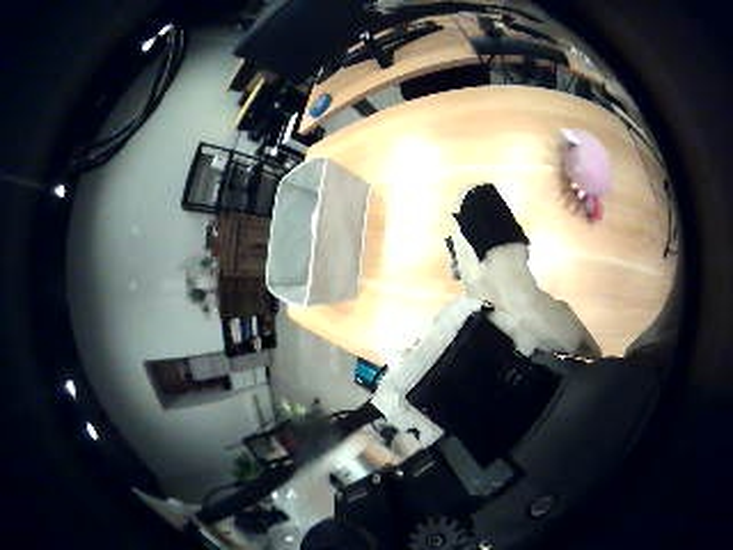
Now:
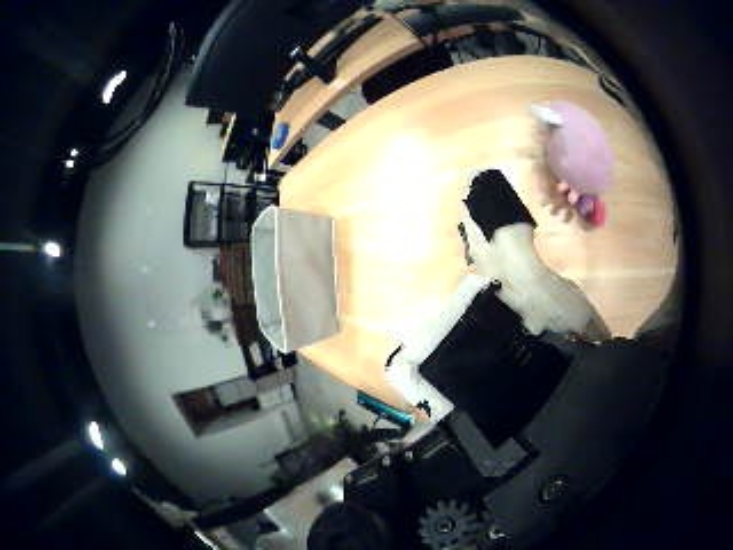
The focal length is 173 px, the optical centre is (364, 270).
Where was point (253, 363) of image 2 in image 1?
[231, 339]
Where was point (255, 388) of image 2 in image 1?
[229, 366]
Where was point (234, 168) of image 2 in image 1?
[246, 138]
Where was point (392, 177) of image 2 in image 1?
[438, 158]
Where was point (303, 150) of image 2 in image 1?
[320, 132]
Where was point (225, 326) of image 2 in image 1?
[208, 297]
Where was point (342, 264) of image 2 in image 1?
[372, 229]
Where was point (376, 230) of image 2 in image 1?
[416, 200]
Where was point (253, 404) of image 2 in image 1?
[224, 383]
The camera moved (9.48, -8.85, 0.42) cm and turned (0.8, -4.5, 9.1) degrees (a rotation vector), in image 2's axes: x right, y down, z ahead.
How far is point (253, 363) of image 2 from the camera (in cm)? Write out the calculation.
In image 1: (231, 339)
Lens distortion: too large to triangulate
Depth by eye ≈ 208.1 cm
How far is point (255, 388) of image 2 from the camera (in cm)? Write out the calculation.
In image 1: (229, 366)
Lens distortion: too large to triangulate
Depth by eye ≈ 211.5 cm
